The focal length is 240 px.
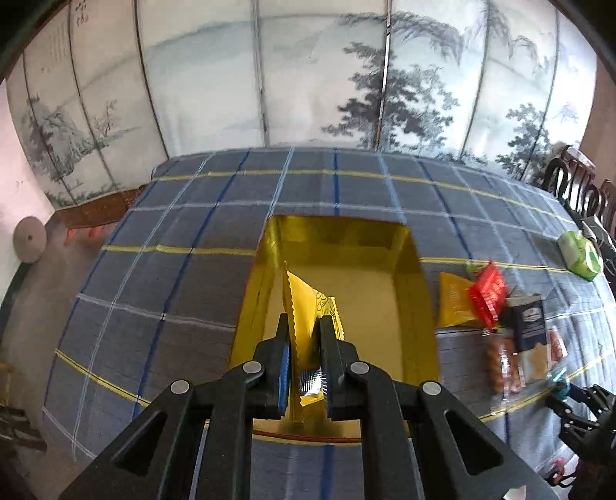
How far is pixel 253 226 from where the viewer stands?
1.136ft

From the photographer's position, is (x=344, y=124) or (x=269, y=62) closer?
(x=269, y=62)

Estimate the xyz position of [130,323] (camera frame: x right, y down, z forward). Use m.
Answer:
(-0.231, 0.081, 0.239)

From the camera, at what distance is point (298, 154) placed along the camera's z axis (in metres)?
0.503

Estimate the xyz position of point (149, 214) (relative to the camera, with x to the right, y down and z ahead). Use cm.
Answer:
(-30.5, -9.2, 38.1)

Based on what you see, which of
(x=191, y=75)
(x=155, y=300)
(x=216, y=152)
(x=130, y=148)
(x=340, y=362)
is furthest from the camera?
(x=130, y=148)

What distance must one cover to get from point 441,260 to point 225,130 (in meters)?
1.002

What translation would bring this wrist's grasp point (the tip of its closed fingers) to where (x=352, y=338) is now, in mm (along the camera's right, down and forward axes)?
(47, 46, 105)

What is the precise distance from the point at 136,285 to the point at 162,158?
38.69 inches

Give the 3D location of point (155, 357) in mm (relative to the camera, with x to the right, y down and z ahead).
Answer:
(-173, 110, 214)

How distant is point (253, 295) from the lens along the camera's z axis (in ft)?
0.775

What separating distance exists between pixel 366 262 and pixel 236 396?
0.848ft

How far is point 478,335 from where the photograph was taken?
223 millimetres

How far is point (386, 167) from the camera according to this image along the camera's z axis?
0.465 meters

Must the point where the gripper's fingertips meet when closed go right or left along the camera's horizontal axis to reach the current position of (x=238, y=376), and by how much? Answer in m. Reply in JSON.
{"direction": "left", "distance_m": 0.023}

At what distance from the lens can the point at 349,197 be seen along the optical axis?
15.36 inches

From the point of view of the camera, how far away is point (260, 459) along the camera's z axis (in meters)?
0.156

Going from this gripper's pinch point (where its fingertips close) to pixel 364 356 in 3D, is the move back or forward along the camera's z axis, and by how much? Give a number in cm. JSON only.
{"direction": "forward", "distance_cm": 9.1}

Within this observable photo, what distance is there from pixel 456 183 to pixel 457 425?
0.540m

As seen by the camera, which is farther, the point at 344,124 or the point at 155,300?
the point at 344,124

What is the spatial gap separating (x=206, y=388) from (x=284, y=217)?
0.238 m

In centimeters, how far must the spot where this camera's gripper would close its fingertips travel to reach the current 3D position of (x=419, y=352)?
15.1

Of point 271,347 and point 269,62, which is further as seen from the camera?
point 269,62

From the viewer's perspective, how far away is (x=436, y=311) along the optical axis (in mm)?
249

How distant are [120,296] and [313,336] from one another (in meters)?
0.316

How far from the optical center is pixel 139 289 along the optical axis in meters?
0.273

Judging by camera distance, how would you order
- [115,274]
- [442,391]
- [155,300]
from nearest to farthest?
[442,391], [155,300], [115,274]
